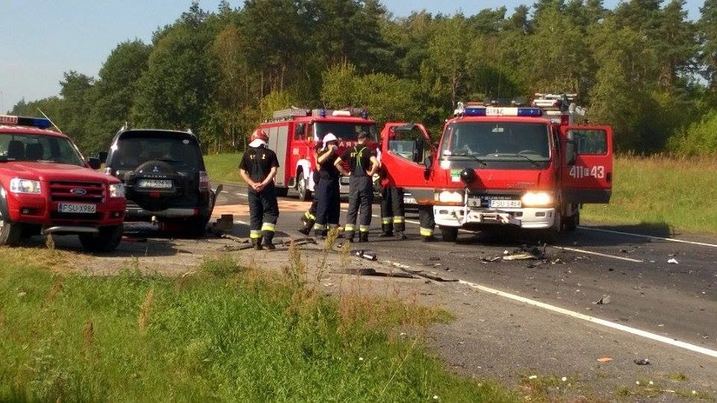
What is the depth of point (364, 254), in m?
14.215
